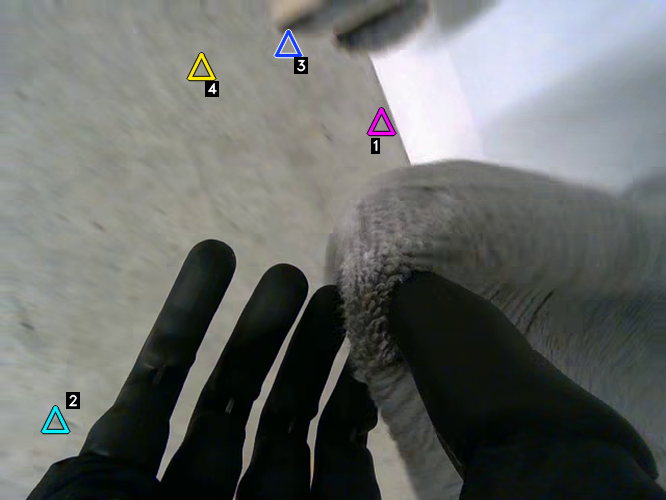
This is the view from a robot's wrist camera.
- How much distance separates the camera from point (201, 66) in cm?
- Approx. 56.2 cm.
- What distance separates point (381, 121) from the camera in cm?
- Approx. 63.0 cm.
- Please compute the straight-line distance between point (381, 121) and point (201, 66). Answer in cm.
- Approx. 27.0 cm.
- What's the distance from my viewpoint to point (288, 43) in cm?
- Approx. 59.6 cm.
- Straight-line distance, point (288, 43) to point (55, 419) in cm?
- Approx. 59.2 cm.
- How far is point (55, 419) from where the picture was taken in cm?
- Approx. 50.6 cm.
